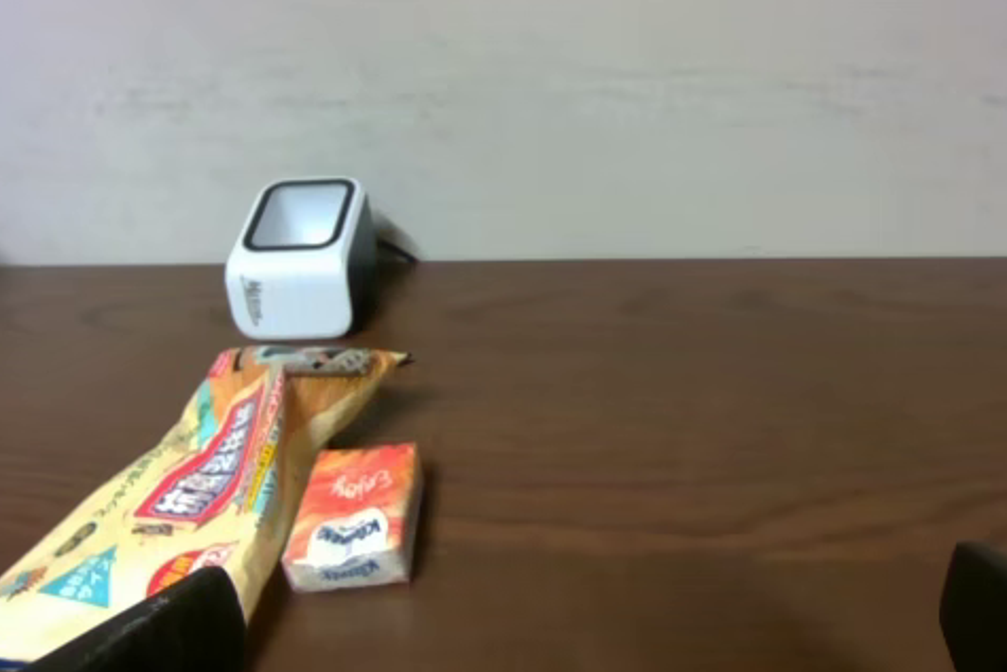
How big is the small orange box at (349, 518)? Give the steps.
Physical size: about 5.3 cm
Opposite edges: (296, 523), (416, 512)
Apparent size = sqrt((416 - 296)^2 + (523 - 512)^2) = 121 px
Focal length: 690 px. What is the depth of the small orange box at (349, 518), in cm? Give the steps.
Distance from the camera = focal length * physical size / apparent size = 690 * 5.3 / 121 = 30.2 cm
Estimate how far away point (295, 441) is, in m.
0.331
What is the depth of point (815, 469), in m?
0.359
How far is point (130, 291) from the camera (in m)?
0.591
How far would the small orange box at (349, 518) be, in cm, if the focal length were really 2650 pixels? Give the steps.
Distance from the camera = focal length * physical size / apparent size = 2650 * 5.3 / 121 = 116.1 cm
